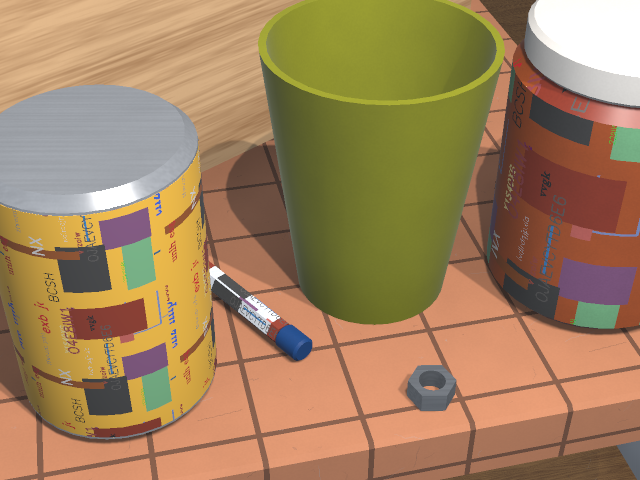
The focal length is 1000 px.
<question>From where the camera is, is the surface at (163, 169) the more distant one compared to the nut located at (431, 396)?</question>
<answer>no</answer>
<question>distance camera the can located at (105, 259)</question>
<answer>31.1 centimeters</answer>
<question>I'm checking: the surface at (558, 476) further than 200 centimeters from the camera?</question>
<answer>no</answer>
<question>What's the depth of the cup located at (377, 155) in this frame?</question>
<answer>35.0 centimeters</answer>
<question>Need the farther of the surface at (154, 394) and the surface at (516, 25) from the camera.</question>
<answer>the surface at (516, 25)</answer>
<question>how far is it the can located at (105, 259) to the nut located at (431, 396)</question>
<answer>13.5 centimeters</answer>
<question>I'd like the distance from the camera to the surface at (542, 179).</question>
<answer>37.8 centimeters</answer>
